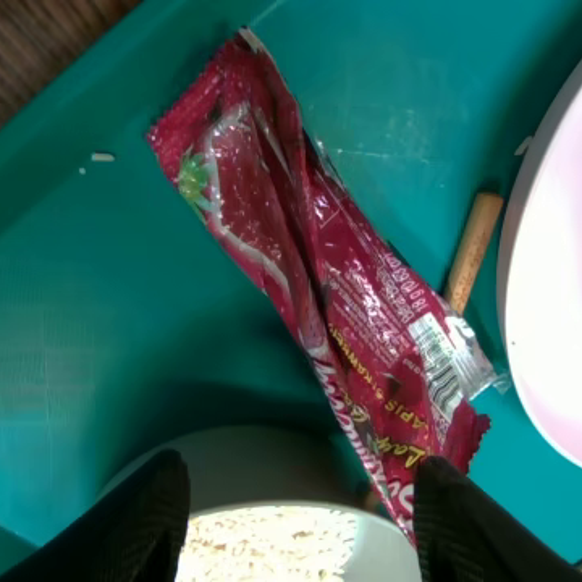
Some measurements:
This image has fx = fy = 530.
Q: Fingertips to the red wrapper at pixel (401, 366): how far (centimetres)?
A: Estimated at 6.0 centimetres.
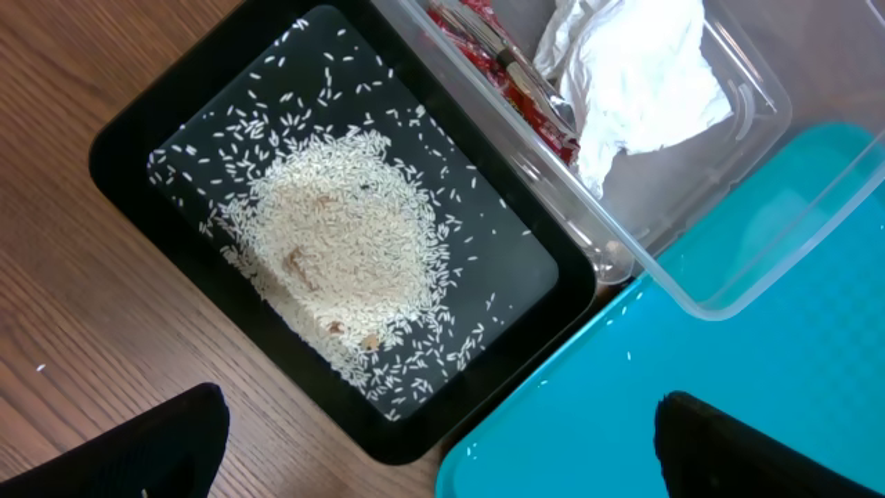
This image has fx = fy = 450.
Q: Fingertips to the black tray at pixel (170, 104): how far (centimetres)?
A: Estimated at 27.2 centimetres.
